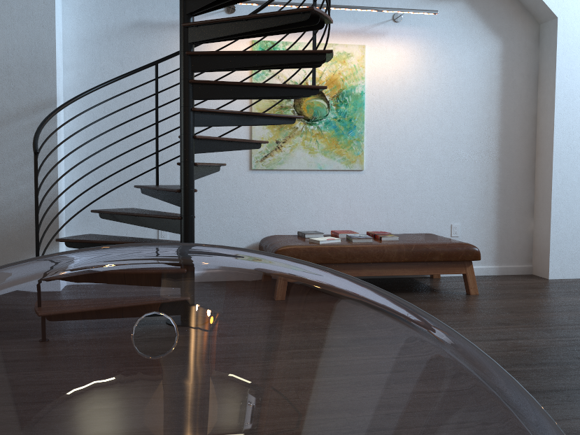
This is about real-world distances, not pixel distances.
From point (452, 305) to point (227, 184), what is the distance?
2.30 m

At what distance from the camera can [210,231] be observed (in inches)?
229

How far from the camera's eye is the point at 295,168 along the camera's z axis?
5.90 metres

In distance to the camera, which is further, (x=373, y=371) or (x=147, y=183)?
(x=147, y=183)

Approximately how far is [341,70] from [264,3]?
3.22ft

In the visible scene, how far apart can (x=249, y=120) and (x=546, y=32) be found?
3436 millimetres

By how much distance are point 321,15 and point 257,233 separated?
101 inches

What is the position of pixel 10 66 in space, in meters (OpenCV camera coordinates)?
(-2.31, -1.25, 5.12)

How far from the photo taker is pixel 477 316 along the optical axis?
15.0 feet

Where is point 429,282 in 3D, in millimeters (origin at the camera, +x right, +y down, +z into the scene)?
(1328, 617, 5935)

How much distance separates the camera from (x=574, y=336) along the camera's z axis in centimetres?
407

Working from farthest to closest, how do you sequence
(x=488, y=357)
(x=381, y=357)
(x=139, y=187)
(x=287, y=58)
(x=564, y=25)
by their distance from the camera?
(x=564, y=25), (x=139, y=187), (x=287, y=58), (x=381, y=357), (x=488, y=357)

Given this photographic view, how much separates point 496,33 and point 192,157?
361 centimetres

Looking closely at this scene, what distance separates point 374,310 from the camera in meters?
0.53

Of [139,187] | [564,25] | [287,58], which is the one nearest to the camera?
[287,58]

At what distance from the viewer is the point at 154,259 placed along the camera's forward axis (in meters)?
0.55

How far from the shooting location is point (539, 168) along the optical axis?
6266 millimetres

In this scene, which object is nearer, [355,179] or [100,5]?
[100,5]

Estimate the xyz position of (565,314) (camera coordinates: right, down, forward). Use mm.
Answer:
(2066, 726, 4668)

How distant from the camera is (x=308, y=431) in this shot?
0.53m

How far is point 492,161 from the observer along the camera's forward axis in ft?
20.5

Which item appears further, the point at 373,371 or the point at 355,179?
the point at 355,179

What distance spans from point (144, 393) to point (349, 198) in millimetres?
5544
